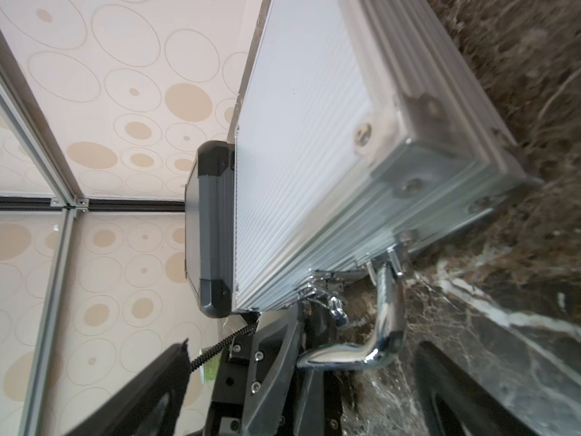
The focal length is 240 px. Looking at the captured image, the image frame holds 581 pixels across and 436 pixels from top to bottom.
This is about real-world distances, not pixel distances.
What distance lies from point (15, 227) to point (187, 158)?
526mm

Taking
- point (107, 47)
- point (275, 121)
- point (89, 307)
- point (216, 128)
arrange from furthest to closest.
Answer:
point (89, 307) → point (216, 128) → point (107, 47) → point (275, 121)

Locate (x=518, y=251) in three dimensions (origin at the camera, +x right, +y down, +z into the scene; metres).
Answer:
(0.101, 0.014, 0.104)

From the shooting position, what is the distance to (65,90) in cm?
52.6

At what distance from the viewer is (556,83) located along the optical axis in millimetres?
93

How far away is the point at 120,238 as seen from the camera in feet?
2.764

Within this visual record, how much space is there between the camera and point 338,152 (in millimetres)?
85

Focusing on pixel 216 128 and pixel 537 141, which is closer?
pixel 537 141

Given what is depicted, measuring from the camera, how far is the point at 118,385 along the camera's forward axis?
685 mm

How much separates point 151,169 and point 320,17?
0.800m

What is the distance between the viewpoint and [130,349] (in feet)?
2.385

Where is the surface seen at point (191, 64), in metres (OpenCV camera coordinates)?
(-0.210, -0.306, 0.530)

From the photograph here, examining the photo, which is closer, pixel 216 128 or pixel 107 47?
pixel 107 47

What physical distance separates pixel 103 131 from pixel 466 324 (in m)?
0.792

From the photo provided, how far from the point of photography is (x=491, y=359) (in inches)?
4.43

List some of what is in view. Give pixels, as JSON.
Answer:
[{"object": "chrome latch", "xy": [333, 303]}, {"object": "chrome handle", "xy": [387, 325]}]

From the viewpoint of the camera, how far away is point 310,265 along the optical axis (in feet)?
0.398

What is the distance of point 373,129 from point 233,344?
0.663ft
